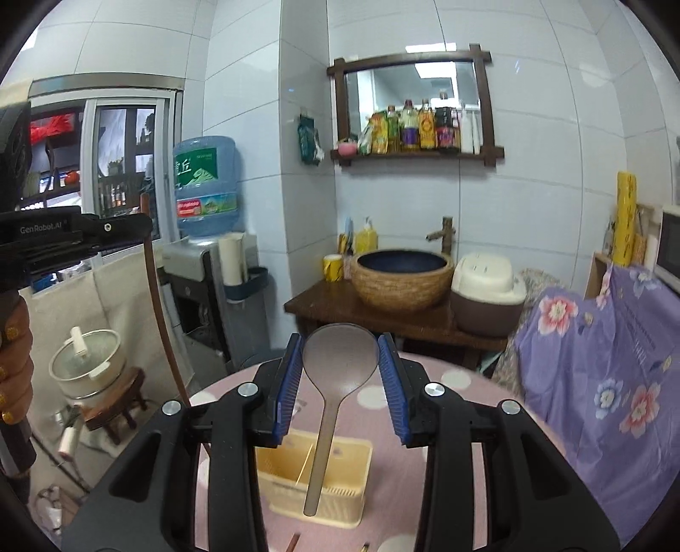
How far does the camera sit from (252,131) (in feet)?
2.908

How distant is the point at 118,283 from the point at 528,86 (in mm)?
1890

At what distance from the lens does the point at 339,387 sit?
115 millimetres

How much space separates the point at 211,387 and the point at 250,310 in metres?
0.541

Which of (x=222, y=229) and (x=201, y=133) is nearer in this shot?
(x=222, y=229)

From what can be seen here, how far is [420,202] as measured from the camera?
3.571 ft

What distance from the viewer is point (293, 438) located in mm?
262

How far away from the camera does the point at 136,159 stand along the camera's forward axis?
2.695 ft

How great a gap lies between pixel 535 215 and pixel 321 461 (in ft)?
3.890

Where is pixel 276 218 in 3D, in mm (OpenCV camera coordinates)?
(-241, -213, 957)

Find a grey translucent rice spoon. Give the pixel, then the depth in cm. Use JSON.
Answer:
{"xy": [340, 361], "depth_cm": 12.2}

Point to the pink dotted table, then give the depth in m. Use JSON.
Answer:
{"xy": [420, 466], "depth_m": 0.326}

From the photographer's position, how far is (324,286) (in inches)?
44.52

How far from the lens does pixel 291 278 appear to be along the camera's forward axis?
102.4cm

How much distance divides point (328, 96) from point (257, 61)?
0.413m

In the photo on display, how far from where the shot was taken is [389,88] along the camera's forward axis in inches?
38.27

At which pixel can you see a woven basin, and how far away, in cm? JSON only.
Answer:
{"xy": [402, 276], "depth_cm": 78.2}

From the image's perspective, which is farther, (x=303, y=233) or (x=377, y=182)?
(x=377, y=182)

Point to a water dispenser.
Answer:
[204,254]

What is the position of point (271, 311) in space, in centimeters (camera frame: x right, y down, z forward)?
(-30.6, 16.4, 112.4)

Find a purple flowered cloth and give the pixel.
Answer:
[595, 361]

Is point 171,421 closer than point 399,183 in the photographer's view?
Yes

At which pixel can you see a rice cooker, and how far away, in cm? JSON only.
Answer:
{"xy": [485, 292], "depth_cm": 61.4}
